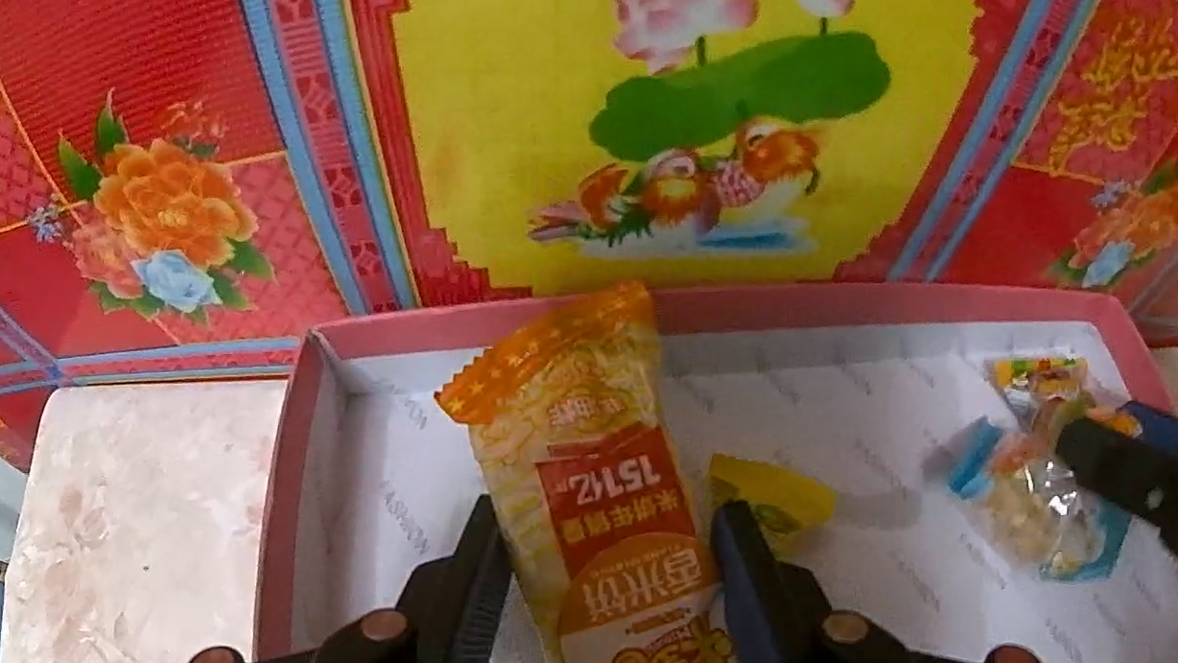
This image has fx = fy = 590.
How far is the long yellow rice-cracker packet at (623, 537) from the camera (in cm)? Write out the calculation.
Physical size ≈ 3.5 cm
Edges: (515, 572), (693, 515)
Apparent size = √((693 - 515)² + (572 - 515)²) = 187 px
Distance from the camera = focal length × physical size / apparent size = 590 × 3.5 / 187 = 11.0 cm
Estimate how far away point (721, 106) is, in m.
0.105
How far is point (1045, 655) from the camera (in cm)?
12.4
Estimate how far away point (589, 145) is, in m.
0.110
